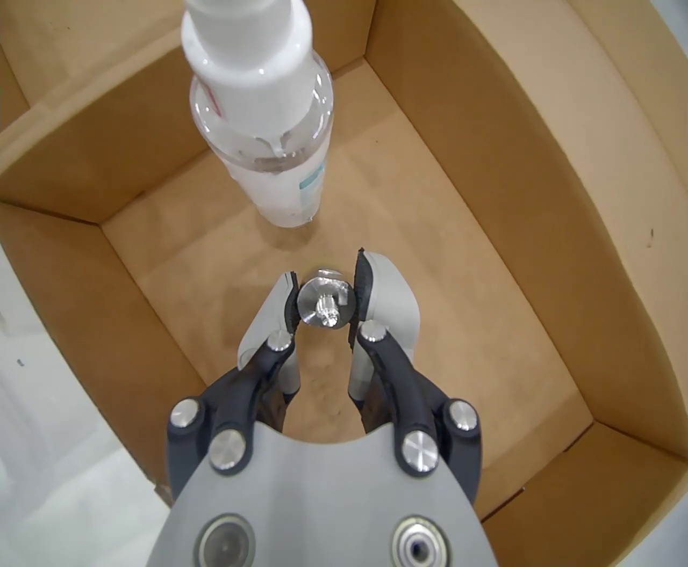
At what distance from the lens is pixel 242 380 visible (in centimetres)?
7.4

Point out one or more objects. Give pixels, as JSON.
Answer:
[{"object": "small clear bottle", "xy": [263, 107]}]

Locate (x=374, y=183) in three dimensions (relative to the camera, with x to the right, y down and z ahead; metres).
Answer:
(0.026, -0.057, 0.163)

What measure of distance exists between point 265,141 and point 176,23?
0.083m

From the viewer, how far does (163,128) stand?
0.125m

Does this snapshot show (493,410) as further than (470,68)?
Yes

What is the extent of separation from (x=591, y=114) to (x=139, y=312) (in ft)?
0.892

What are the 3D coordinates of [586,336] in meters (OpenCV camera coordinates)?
(0.152, 0.038, 0.142)

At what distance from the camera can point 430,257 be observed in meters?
0.165

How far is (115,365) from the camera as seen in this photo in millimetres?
108

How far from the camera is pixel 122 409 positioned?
3.87 inches

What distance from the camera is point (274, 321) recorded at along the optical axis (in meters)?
0.098

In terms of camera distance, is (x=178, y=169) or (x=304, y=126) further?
(x=178, y=169)

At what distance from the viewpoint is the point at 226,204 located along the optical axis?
6.17 inches

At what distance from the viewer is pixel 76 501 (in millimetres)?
150

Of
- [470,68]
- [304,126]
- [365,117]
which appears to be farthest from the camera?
[365,117]

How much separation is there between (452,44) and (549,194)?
84mm

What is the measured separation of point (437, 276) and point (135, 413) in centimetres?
17.1
